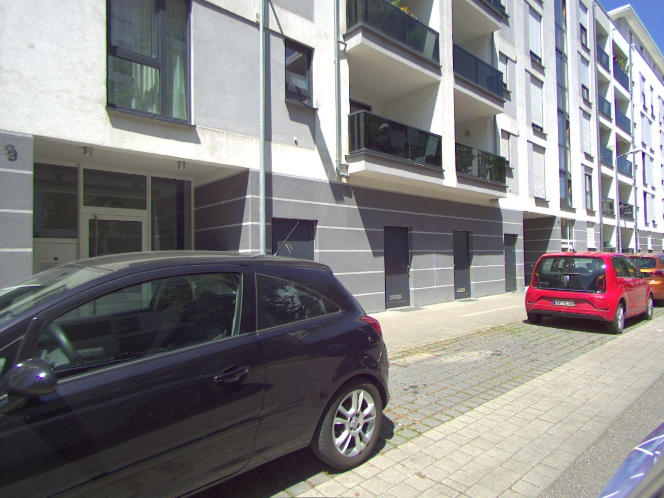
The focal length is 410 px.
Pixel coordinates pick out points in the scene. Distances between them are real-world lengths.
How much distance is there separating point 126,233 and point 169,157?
5.86m

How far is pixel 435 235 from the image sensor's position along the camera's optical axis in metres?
12.1

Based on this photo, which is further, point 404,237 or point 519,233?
point 519,233

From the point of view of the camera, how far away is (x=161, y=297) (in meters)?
3.44

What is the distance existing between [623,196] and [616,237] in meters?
5.41

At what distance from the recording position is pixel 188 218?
1021cm

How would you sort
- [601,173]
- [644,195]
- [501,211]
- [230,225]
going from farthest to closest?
[644,195] → [601,173] → [501,211] → [230,225]

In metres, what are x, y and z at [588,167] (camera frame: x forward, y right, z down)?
(21.95, 13.33, -4.07)

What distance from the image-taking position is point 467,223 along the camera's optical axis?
1332 centimetres

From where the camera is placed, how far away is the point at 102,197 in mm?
11389

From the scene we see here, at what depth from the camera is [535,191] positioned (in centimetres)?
1701

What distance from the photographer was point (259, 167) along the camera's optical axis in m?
8.05

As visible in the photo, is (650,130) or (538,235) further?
(650,130)

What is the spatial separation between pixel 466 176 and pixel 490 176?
2.64m

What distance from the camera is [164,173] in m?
9.30

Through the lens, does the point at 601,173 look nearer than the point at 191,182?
No

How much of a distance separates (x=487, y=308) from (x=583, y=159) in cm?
1469

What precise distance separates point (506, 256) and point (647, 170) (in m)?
23.8

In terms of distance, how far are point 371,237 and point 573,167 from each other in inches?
609

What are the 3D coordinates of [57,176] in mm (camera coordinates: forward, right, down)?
(9626, -6598, -1658)

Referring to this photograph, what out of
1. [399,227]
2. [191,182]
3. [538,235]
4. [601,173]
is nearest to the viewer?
[191,182]

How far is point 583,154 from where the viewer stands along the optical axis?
69.7 ft

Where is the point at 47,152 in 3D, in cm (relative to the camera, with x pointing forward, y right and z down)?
(736, -523, -171)
